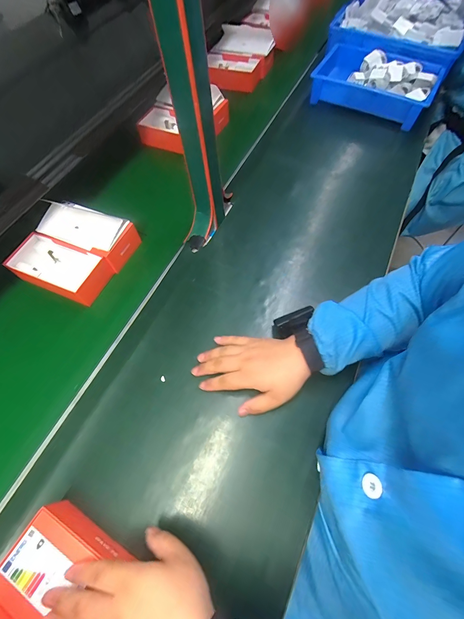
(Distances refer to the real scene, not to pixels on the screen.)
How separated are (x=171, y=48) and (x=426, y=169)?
3.096 ft

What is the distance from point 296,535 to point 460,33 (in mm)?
1371

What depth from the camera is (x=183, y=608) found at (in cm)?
26.8

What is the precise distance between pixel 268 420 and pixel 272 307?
19.8 cm

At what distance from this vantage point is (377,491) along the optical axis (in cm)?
25.9

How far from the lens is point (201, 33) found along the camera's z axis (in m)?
0.341

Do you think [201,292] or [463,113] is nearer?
[201,292]

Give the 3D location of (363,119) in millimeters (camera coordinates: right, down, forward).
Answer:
(374, -541, 799)

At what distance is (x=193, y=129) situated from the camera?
42.6 cm

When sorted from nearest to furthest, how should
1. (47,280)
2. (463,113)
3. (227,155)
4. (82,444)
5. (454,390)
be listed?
(454,390)
(82,444)
(47,280)
(463,113)
(227,155)

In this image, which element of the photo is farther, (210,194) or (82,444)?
(210,194)

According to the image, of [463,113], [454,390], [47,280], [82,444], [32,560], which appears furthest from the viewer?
[463,113]

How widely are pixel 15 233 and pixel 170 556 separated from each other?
1289 millimetres

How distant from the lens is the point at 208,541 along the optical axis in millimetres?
371

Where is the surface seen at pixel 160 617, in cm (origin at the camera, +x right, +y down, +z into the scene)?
(-6.8, 29.1, 26.5)

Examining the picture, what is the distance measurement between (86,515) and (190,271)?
421mm

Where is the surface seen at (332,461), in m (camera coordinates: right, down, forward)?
(0.111, 0.167, 0.308)

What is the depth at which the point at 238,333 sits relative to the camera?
0.503m

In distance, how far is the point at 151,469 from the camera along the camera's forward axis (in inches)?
16.40

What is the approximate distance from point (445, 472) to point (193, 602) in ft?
0.868

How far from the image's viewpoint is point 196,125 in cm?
41.9

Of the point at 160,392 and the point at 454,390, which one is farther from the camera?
the point at 160,392

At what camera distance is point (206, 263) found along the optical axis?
0.577 metres
